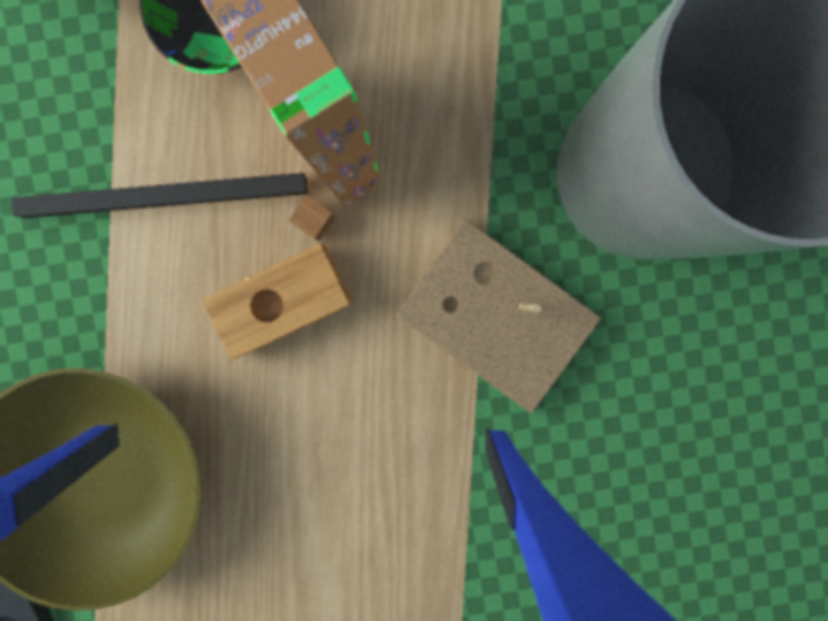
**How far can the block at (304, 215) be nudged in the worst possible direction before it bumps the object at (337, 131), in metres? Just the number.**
0.010

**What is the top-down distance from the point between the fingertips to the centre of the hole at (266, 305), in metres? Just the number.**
0.074

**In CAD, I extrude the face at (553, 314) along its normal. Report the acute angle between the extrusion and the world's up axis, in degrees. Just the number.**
0

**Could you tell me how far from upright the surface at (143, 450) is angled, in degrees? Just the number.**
90

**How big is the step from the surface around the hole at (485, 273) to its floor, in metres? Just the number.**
0.004

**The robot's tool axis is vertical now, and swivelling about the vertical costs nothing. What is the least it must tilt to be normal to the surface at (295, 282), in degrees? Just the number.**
0

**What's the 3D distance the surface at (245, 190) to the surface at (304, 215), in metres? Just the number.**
0.048

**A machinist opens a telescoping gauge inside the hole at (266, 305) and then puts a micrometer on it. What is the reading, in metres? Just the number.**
0.023

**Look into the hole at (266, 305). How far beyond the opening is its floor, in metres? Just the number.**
0.013

